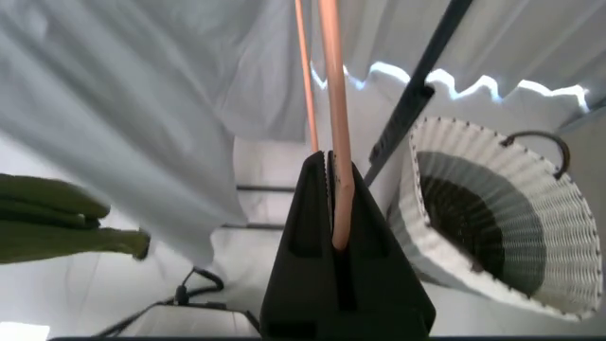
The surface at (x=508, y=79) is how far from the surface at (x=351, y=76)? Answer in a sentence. As the crow flies, the surface at (x=351, y=76) to the surface at (x=508, y=79) is 65.9 cm.
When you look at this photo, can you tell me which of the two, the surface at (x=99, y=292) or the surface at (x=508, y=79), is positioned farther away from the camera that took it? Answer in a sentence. Ranking the surface at (x=99, y=292) and the surface at (x=508, y=79) by depth, the farther comes out as the surface at (x=508, y=79).
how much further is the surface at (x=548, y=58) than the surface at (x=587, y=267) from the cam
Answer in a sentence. The extra depth of the surface at (x=548, y=58) over the surface at (x=587, y=267) is 50.7 cm.
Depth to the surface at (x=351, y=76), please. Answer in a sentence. The surface at (x=351, y=76) appears at a camera distance of 136.1 cm.
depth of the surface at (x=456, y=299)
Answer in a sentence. Measured from the camera, the surface at (x=456, y=299) is 104.4 cm away.
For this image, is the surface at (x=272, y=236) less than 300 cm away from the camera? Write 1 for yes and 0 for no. 1
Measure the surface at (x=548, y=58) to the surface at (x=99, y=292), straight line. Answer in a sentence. The vector from the surface at (x=548, y=58) to the surface at (x=99, y=292) has a length of 184.9 cm.
